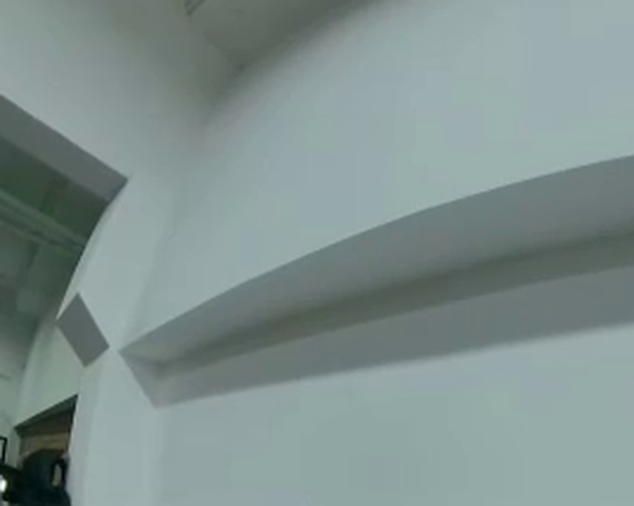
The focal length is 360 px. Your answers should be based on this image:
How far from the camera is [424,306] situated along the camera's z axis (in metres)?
0.60

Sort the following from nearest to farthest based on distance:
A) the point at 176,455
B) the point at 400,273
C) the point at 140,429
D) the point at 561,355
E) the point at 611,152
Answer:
the point at 611,152
the point at 561,355
the point at 400,273
the point at 176,455
the point at 140,429

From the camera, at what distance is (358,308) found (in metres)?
0.71

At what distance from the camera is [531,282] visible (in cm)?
48.2

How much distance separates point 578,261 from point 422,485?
1.385 ft

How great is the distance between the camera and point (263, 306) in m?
0.82

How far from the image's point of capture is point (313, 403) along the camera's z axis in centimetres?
66.7

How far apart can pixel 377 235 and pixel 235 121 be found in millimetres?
1149

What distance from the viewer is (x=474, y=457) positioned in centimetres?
39.8

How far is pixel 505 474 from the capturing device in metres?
0.36

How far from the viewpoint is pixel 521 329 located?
0.45 metres

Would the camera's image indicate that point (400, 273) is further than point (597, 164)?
Yes

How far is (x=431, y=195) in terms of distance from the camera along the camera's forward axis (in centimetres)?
50.2

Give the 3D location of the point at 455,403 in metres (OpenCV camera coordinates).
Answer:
(0.193, 0.215, 0.463)

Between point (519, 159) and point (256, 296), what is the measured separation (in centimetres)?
55.9

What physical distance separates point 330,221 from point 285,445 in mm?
436

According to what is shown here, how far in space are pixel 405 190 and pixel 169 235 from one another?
1.03 meters

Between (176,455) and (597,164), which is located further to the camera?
(176,455)

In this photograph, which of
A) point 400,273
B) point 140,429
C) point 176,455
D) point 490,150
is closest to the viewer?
point 490,150

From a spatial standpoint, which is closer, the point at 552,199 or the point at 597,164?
the point at 597,164

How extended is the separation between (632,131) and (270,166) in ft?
2.58

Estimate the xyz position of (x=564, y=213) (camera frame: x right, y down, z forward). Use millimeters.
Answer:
(327, -76, 430)

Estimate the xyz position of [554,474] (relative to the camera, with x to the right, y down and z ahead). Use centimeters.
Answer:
(27.9, 26.4, 31.1)
